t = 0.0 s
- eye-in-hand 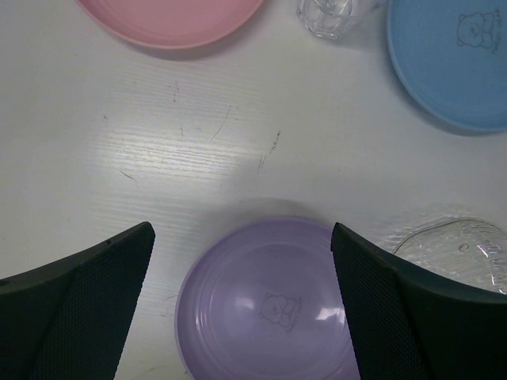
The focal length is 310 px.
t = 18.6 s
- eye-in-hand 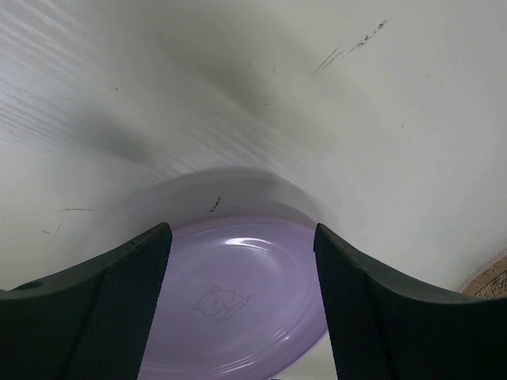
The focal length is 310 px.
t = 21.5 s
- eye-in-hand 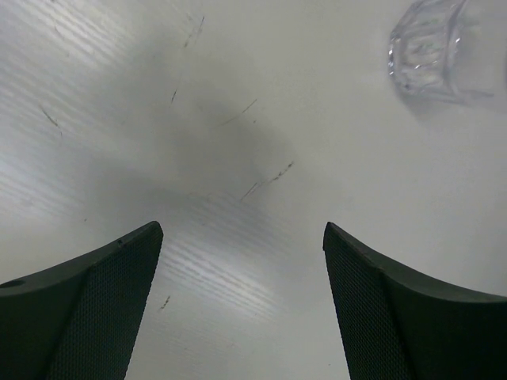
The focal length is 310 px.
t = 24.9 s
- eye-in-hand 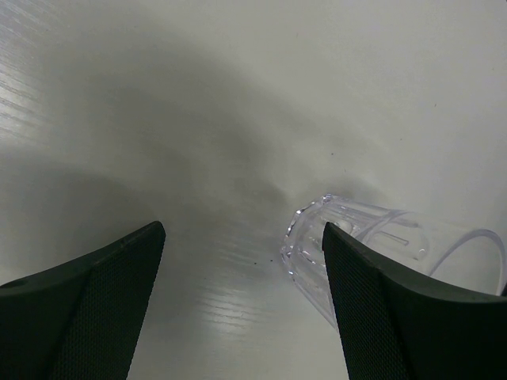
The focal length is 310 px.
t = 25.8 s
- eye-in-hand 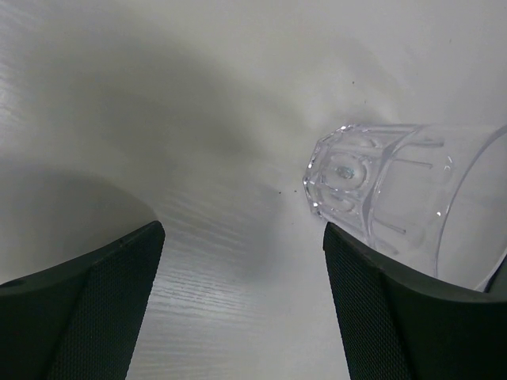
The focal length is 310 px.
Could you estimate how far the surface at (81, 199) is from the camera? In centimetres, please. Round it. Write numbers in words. thirteen centimetres
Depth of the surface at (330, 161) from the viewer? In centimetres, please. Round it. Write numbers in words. twenty centimetres
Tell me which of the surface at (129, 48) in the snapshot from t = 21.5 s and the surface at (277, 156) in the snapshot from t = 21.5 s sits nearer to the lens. the surface at (129, 48) in the snapshot from t = 21.5 s
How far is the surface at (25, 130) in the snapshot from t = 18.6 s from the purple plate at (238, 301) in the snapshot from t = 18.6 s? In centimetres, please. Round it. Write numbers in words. eighteen centimetres
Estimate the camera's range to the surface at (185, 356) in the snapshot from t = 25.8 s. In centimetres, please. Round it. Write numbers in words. eighteen centimetres
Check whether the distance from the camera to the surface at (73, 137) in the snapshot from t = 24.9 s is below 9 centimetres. no
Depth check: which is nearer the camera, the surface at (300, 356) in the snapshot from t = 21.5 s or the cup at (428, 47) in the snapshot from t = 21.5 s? the cup at (428, 47) in the snapshot from t = 21.5 s
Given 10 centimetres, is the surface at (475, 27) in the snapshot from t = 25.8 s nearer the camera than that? no
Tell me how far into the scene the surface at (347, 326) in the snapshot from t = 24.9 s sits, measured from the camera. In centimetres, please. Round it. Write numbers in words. eleven centimetres
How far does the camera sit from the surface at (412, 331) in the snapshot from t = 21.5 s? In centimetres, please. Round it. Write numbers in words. six centimetres
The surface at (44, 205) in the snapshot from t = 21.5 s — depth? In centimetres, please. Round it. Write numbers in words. eighteen centimetres
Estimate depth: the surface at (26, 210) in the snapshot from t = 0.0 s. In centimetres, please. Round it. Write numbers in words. twenty-nine centimetres
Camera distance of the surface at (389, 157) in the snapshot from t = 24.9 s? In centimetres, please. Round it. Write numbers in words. twenty-two centimetres
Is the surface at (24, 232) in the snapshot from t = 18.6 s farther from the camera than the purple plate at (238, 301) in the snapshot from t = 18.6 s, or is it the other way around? the purple plate at (238, 301) in the snapshot from t = 18.6 s
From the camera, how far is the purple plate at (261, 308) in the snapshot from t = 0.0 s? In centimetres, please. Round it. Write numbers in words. thirty-one centimetres
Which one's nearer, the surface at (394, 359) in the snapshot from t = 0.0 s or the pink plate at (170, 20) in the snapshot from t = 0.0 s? the surface at (394, 359) in the snapshot from t = 0.0 s
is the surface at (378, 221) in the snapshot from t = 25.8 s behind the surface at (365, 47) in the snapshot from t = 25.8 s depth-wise yes
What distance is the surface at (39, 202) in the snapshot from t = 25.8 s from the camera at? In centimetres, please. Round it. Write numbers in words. twelve centimetres
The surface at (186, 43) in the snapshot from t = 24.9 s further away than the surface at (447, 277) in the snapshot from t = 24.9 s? no
